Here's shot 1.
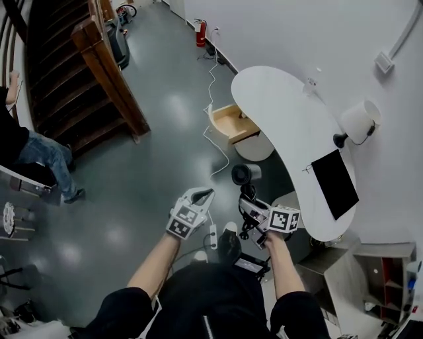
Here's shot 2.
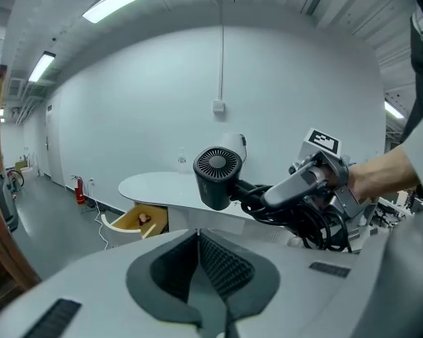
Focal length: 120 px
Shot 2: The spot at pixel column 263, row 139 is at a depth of 0.955 m.
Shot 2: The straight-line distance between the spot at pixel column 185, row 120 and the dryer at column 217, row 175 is 0.960 m.
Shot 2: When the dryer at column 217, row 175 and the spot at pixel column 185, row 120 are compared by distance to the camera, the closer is the dryer at column 217, row 175.
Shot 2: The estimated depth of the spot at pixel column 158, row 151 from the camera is 1.081 m.
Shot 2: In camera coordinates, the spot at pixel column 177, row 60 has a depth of 0.889 m.
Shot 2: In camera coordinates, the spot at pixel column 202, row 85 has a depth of 0.918 m.
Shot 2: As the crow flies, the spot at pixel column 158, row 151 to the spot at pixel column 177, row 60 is 0.871 m.
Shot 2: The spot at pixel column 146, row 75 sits 0.945 m from the camera.
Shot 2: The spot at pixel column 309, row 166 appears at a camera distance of 0.157 m.
